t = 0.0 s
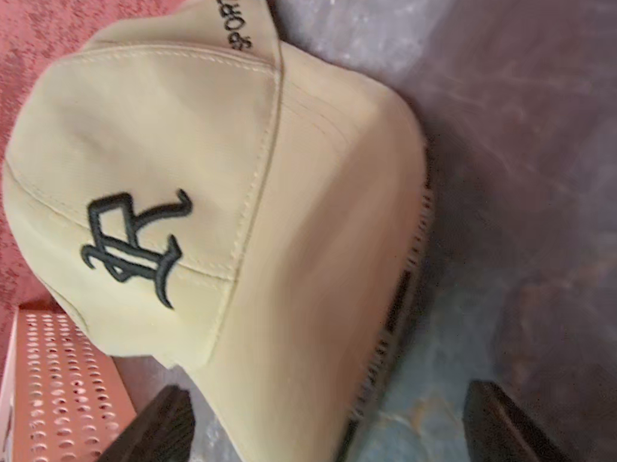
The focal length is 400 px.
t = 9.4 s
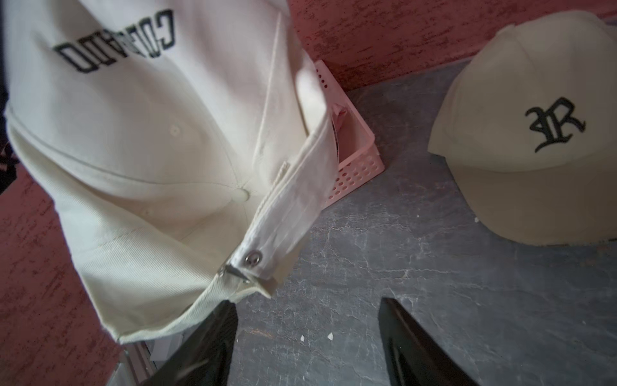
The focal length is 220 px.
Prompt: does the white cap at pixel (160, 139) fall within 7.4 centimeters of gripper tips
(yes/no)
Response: No.

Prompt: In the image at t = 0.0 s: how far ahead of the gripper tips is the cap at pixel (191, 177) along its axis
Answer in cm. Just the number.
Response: 8.2

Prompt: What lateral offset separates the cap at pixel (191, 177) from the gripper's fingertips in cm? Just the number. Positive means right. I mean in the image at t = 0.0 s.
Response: -5.4

